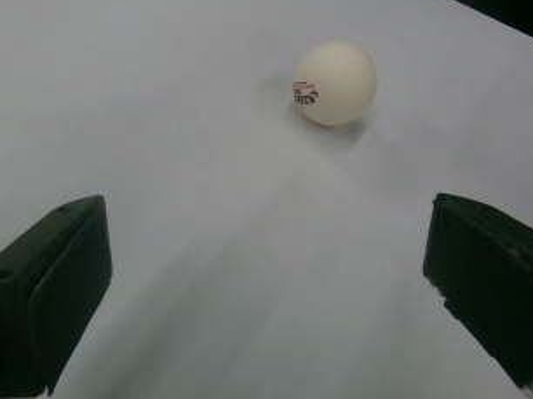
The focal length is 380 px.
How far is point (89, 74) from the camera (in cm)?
19.0
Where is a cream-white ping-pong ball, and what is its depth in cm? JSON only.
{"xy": [337, 81], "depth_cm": 17.0}
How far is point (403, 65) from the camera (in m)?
0.244
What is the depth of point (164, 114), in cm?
18.4
